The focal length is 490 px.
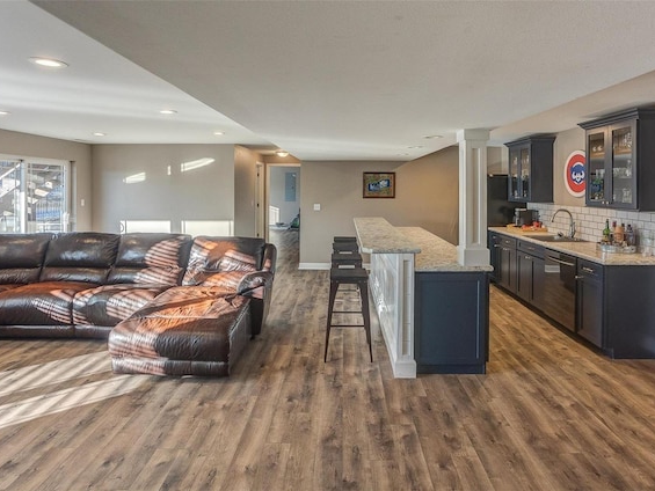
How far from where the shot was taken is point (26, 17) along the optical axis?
2.42 meters

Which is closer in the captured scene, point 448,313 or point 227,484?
point 227,484

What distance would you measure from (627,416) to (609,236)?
210 cm

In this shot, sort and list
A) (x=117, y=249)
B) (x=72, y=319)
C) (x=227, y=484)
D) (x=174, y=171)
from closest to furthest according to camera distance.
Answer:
(x=227, y=484) < (x=72, y=319) < (x=117, y=249) < (x=174, y=171)

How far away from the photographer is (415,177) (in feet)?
28.7

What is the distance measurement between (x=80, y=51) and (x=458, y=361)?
3366 millimetres

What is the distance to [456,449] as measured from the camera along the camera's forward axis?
2.69 meters

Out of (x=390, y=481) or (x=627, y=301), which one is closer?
(x=390, y=481)

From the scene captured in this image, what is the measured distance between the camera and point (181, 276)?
5.21m

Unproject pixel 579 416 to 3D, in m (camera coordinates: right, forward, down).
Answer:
(1.61, 3.09, 1.09)

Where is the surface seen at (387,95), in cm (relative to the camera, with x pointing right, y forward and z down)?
(34, 277, -85)

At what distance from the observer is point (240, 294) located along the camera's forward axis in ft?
15.3

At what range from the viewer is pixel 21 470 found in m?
2.50

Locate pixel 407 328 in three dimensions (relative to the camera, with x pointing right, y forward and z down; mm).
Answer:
(627, 3821, 649)

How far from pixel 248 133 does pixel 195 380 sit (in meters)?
4.03

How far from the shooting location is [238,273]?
16.4 ft

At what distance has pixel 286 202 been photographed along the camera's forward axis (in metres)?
18.0

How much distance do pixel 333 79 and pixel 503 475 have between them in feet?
7.04

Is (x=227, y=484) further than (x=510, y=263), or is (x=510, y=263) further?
(x=510, y=263)

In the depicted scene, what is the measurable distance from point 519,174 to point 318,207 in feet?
11.7

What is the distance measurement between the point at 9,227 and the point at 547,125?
716cm

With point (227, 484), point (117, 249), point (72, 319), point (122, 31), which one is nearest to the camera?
point (122, 31)

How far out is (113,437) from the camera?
2.84 m
